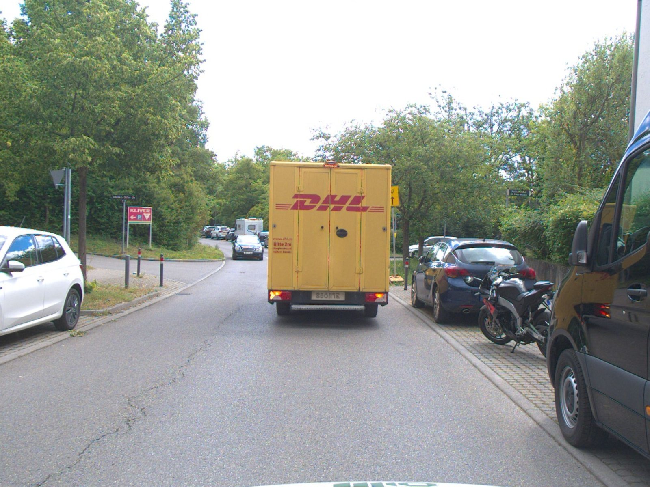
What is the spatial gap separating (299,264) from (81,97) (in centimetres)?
560

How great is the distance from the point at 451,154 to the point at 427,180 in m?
1.87

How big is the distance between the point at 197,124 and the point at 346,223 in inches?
1450

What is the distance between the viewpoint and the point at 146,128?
12812 mm

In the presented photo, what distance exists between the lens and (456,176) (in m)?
23.5

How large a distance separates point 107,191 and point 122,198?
7.16ft

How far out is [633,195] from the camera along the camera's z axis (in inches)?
164

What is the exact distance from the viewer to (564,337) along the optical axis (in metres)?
5.24

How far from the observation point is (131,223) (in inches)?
1304

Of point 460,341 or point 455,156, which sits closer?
point 460,341

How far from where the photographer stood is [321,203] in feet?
35.7

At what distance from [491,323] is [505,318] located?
504 mm

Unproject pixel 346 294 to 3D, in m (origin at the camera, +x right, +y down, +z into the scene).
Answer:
(0.36, 0.80, 10.91)

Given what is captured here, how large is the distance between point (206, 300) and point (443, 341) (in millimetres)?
7485

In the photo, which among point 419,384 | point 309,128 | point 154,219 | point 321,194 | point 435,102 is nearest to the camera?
point 419,384

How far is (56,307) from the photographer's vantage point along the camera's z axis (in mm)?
9480

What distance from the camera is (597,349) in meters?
4.45

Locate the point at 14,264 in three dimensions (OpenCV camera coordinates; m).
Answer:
(-3.79, 0.25, 8.18)

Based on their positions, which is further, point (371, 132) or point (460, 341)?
point (371, 132)

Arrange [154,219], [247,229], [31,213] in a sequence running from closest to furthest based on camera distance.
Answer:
[31,213] → [154,219] → [247,229]

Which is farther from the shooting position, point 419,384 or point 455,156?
point 455,156

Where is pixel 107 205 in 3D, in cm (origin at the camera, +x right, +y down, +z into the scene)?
(-1089, -183, 3338)

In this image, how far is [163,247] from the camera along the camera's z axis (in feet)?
116
